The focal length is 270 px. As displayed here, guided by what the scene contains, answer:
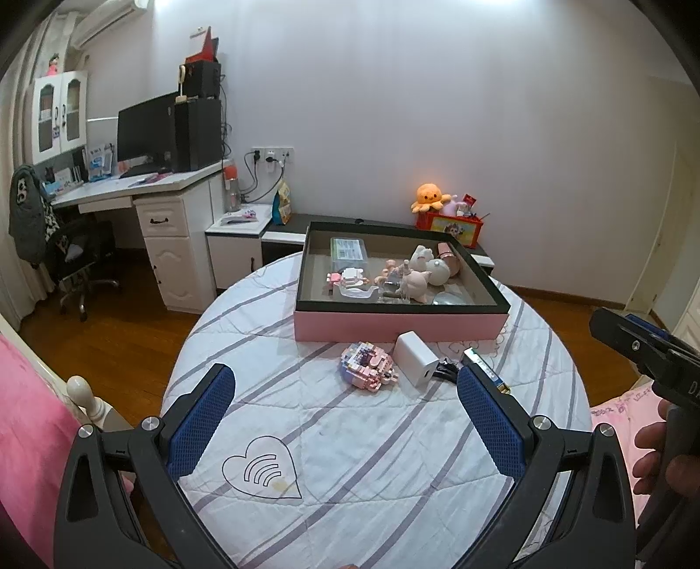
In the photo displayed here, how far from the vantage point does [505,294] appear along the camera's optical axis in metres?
0.434

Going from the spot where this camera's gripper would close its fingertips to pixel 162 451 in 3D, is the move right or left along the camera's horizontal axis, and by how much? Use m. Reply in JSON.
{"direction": "left", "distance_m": 0.051}

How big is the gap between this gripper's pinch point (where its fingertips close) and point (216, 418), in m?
0.068

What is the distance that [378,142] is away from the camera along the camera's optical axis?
50.24 inches

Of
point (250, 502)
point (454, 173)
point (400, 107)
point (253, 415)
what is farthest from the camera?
point (454, 173)

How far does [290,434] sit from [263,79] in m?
1.561

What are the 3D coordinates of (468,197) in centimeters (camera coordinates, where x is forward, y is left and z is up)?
(137.4, -72.1, 52.1)

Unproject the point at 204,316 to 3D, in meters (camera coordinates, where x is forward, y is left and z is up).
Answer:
(0.333, 0.190, -0.039)

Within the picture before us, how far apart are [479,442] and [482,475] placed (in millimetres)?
38

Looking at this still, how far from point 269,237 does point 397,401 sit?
1.119 metres

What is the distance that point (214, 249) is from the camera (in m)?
1.246

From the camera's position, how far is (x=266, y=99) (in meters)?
1.147

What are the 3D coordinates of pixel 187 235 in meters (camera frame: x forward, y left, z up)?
(1.044, 0.698, 0.234)

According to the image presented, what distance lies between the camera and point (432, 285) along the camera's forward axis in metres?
0.433

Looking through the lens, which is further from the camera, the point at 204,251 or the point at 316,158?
the point at 316,158

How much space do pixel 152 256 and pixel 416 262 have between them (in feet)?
4.179

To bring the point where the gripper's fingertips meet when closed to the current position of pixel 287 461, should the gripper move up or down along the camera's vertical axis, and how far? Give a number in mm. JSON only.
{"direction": "down", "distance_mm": 113}

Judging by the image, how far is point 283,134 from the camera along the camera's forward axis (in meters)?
1.267

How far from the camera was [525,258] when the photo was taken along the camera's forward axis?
1594mm

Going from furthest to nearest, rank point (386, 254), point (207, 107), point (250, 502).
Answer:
point (207, 107) → point (386, 254) → point (250, 502)

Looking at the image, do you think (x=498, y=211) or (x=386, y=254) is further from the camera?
(x=498, y=211)

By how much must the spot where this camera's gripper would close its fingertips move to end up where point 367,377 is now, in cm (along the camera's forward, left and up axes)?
(12.7, -2.4, -5.5)

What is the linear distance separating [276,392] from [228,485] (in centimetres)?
10.8

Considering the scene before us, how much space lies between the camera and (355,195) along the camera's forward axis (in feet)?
4.766

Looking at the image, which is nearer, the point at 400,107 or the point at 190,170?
the point at 190,170

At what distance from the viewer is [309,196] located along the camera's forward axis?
1.464 meters

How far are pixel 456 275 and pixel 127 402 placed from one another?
1.302m
